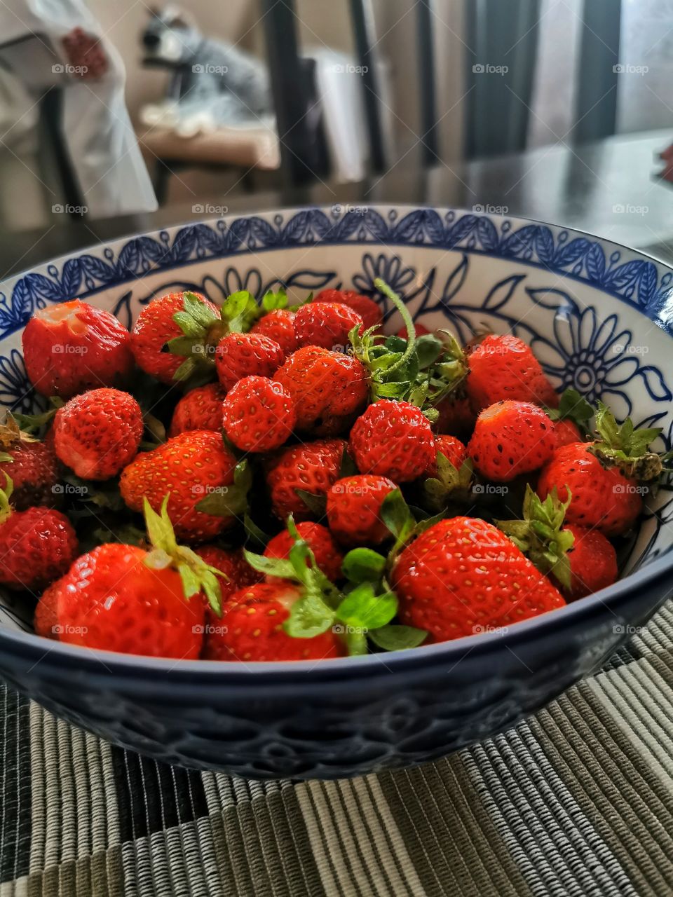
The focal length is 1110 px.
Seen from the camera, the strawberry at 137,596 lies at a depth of 26.2 cm.
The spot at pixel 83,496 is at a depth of 33.3 cm.
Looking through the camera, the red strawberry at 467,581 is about 26.8 cm away.
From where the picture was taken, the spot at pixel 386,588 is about 27.3 cm away.
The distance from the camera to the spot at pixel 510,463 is 31.7 cm.
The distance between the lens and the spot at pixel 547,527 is 29.1 cm.
